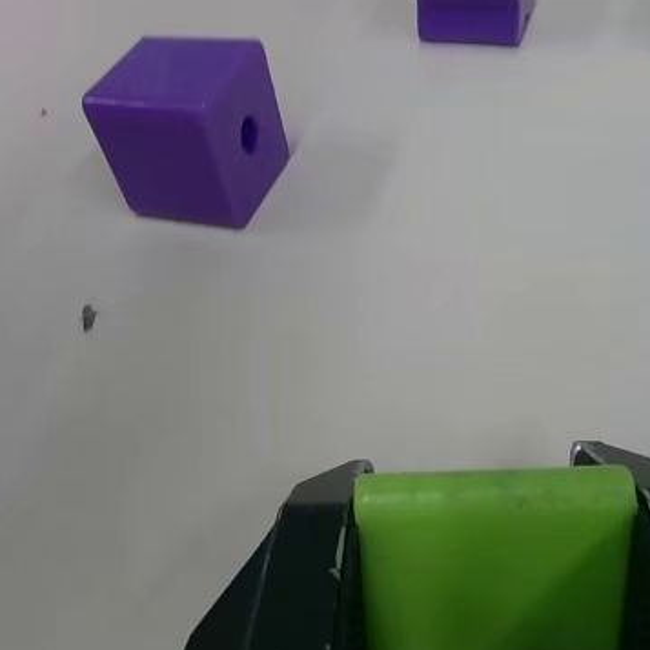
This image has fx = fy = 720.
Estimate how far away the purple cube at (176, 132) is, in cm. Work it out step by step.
Real size ≈ 3.9 cm
Edge pixels: (95, 132), (283, 132)
Size in the image = 283 − 95 = 188 px
Depth = focal length × real size / size in the image = 720 × 3.9 / 188 = 14.9 cm
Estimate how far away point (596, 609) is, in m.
0.076
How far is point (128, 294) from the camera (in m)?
0.147
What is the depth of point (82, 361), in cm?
13.7
